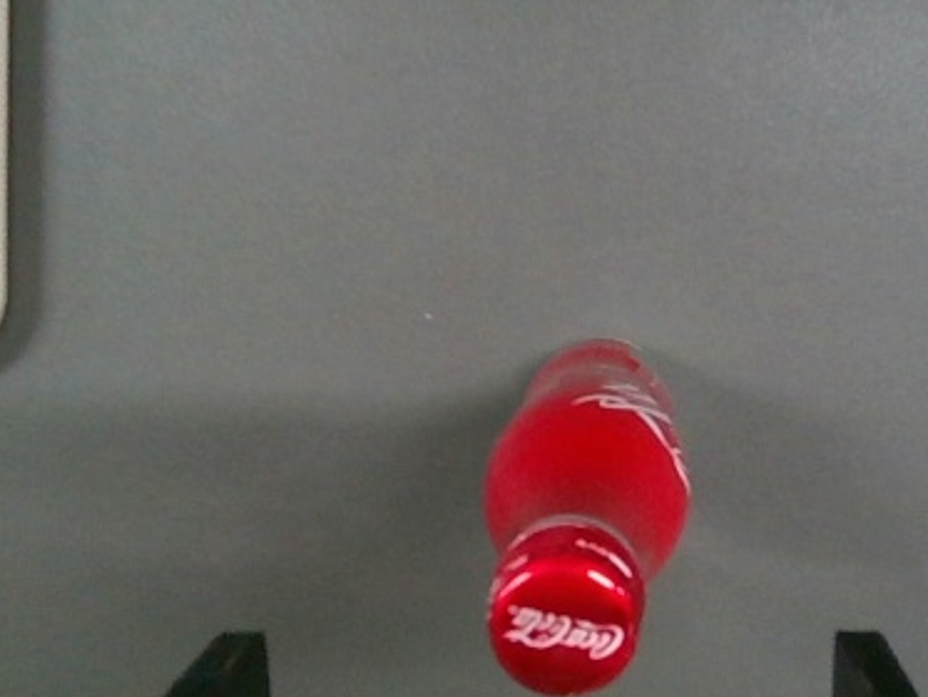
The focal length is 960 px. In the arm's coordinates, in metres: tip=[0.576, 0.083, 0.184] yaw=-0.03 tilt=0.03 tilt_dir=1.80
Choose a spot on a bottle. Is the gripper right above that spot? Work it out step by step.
Bottle: at (585, 481)
Where the gripper would land: (547, 614)
Error right in the image ≈ 0.006 m
Error up in the image ≈ 0.013 m
Image right, in the arm's axes = (cos(yaw), sin(yaw)) = (cos(-0.03), sin(-0.03)) = (1.000, -0.030)
Image up, in the arm's axes = (-sin(yaw), cos(yaw)) = (0.030, 1.000)
Move = error right × image right + error up × image up = 0.006 × (1.000, -0.030) + 0.013 × (0.030, 1.000) = (0.006, 0.013) m
New position = tip + move = (0.576, 0.083) + (0.006, 0.013) = (0.582, 0.096) m
Distance to move = √(0.006² + 0.013²) = 0.014 m
Lined up (within 0.02 m)? 0.014 < 0.02, so yes
